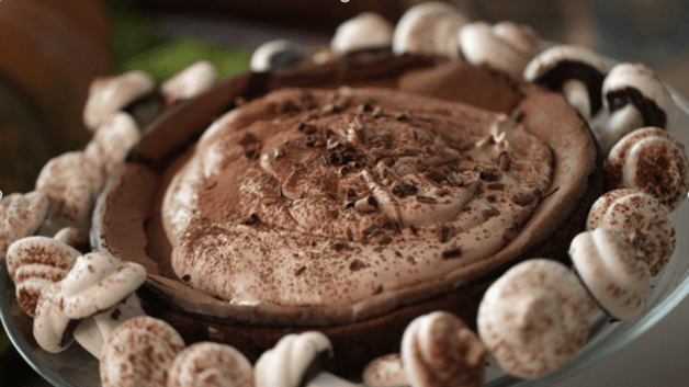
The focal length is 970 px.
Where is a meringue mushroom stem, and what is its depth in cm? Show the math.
Pixel: (105, 325)
Opposite edges: (79, 343), (137, 300)
Apparent span = √((137 − 79)² + (343 − 300)²) = 72 px
Real span ≈ 2.9 cm
Distance = focal length × real span / apparent span = 970 × 2.9 / 72 = 39.1 cm
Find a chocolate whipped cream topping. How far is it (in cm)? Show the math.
Pixel: (347, 196)
Opposite edges: (162, 219), (551, 163)
Apparent span = √((551 − 162)² + (219 − 163)²) = 393 px
Real span ≈ 17.3 cm
Distance = focal length × real span / apparent span = 970 × 17.3 / 393 = 42.7 cm
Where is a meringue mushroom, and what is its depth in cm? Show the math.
Pixel: (534, 318)
Opposite edges: (504, 368), (566, 266)
Apparent span = √((566 − 504)² + (368 − 266)²) = 119 px
Real span ≈ 4.3 cm
Distance = focal length × real span / apparent span = 970 × 4.3 / 119 = 35.1 cm
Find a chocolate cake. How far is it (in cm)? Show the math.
Pixel: (346, 201)
Opposite edges: (95, 240), (600, 157)
Apparent span = √((600 − 95)² + (240 − 157)²) = 512 px
Real span ≈ 22.8 cm
Distance = focal length × real span / apparent span = 970 × 22.8 / 512 = 43.2 cm
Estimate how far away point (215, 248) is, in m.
0.418
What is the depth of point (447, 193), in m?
0.411
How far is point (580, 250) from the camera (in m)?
0.365
